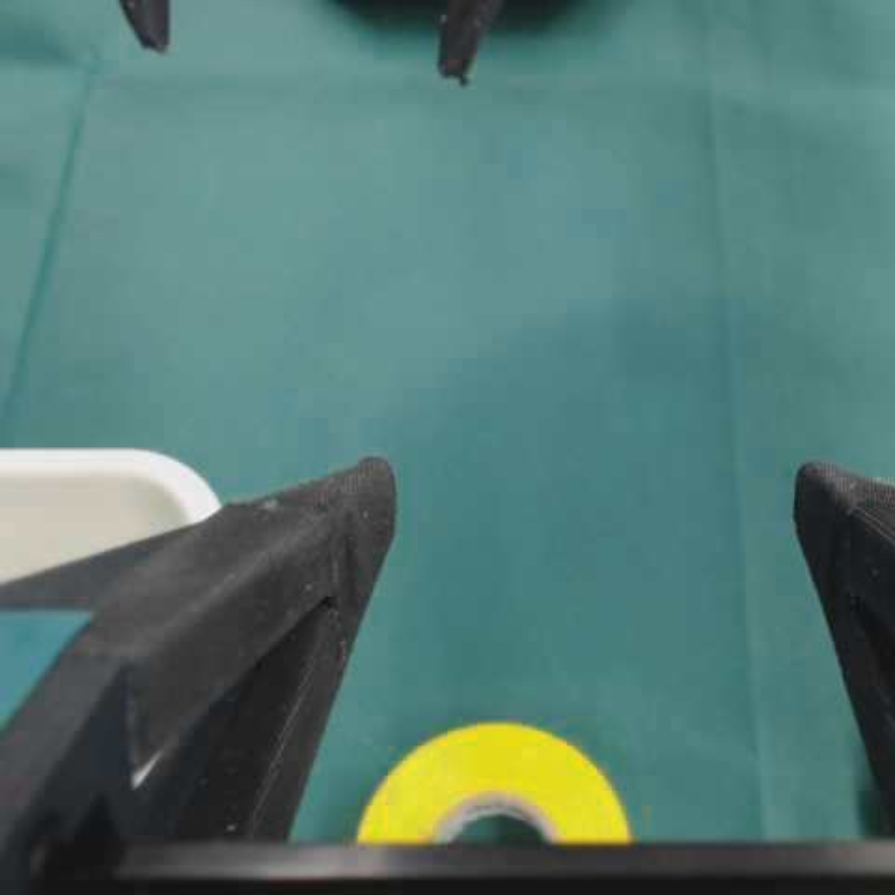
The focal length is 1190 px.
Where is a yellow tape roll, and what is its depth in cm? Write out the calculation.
Position in the image: (495, 784)
Opposite edges: (379, 783), (610, 783)
Span in pixels = 610 - 379 = 231 px
True span ≈ 6.5 cm
Distance from the camera = focal length · true span / span in pixels = 1190 · 6.5 / 231 = 33.5 cm
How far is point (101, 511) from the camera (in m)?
0.353
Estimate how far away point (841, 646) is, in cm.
14.4
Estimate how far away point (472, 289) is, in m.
0.431
